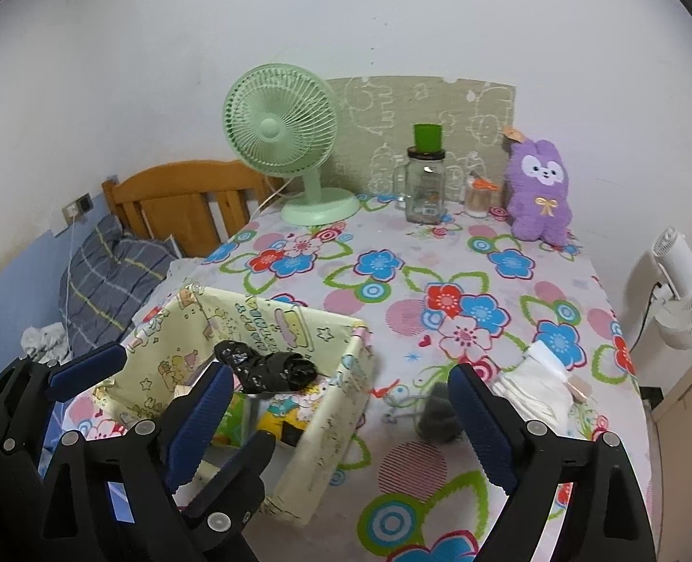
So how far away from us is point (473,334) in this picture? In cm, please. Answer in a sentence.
The estimated depth of point (473,334) from the camera is 32.3cm.
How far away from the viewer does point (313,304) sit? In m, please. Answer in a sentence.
The estimated depth of point (313,304) from the camera is 0.391m.
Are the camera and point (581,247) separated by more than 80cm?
No
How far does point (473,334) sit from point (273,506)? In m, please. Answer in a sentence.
The Euclidean distance from point (273,506) to point (473,334) measures 0.284m.
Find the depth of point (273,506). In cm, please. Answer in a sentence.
Seen from the camera, point (273,506) lies at a depth of 11.7cm.
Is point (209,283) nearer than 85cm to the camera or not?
Yes
